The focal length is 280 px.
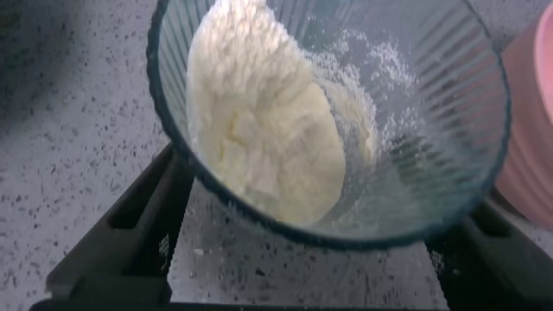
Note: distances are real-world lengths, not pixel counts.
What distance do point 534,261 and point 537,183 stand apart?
3.48 inches

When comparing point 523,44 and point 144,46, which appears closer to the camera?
point 523,44

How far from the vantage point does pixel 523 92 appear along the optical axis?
0.422 feet

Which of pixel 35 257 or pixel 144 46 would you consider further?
pixel 144 46

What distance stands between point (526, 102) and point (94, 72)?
0.740 ft

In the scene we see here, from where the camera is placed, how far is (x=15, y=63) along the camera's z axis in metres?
0.158

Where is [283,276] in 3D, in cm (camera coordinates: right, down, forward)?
(0.5, 6.3, 14.8)

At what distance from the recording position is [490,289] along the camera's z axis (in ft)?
0.232

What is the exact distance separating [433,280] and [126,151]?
189 millimetres

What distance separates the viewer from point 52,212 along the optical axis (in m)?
0.139

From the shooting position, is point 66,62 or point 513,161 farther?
point 66,62

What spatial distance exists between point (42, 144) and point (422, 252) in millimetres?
221

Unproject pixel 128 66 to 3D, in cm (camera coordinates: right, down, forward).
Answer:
(-8.9, -5.6, 16.9)

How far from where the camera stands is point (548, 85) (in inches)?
4.81

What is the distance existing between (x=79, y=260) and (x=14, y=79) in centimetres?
14.9

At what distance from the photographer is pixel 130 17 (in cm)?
17.9

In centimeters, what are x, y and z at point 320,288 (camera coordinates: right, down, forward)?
(2.4, 7.0, 15.0)

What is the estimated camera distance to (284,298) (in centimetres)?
14.5

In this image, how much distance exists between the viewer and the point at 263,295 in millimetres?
144

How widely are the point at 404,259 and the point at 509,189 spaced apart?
68mm

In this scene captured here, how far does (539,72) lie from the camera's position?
0.404ft
